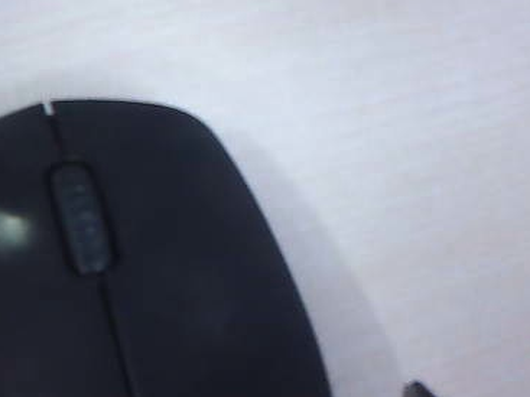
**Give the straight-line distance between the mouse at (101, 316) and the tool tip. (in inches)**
0.5

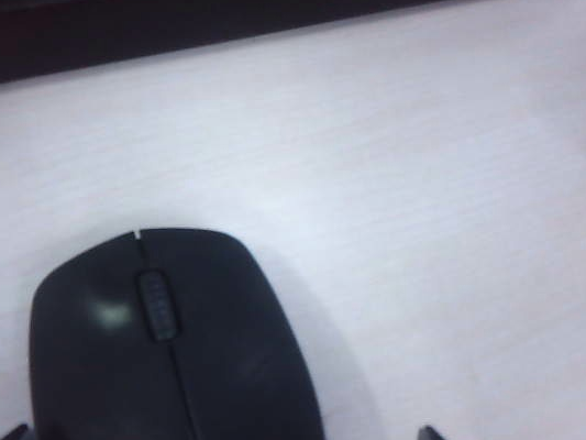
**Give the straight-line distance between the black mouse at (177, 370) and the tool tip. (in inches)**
0.8

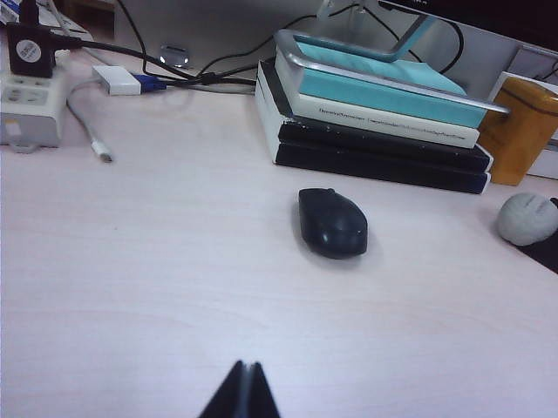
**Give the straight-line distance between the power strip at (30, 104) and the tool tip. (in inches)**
14.3

